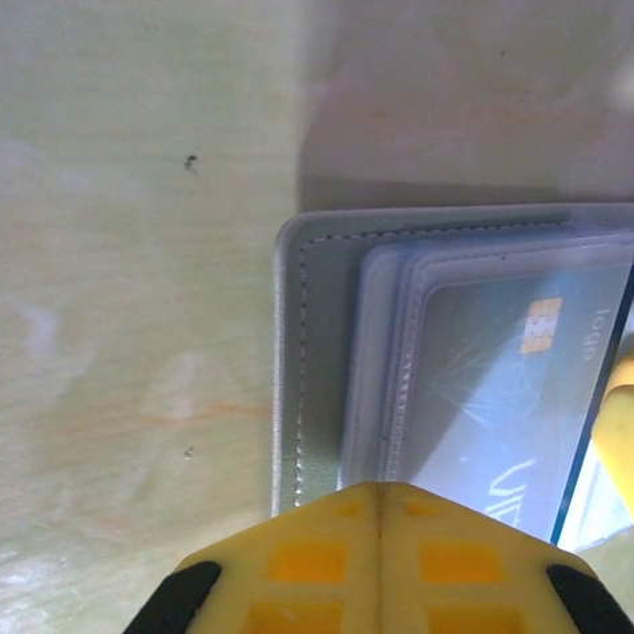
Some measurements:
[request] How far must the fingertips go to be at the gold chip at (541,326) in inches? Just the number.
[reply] 1.7
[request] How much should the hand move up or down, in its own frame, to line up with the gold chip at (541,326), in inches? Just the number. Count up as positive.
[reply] 0.8
